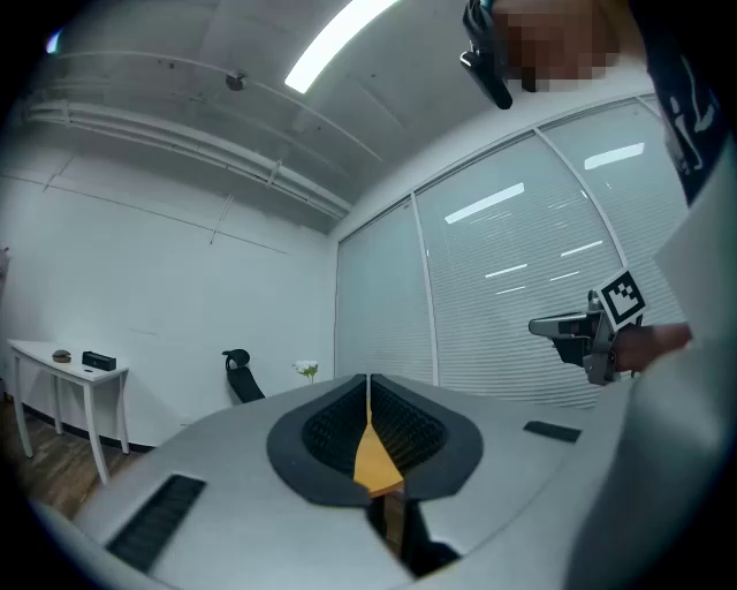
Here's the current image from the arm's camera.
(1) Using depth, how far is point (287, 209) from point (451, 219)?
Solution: about 204cm
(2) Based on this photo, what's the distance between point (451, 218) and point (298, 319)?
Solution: about 177cm
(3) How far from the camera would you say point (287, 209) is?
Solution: about 209cm
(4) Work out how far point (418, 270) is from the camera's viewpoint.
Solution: about 125cm
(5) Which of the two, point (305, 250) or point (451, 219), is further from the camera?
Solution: point (305, 250)
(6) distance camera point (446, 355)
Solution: about 96cm
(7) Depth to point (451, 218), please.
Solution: about 112cm
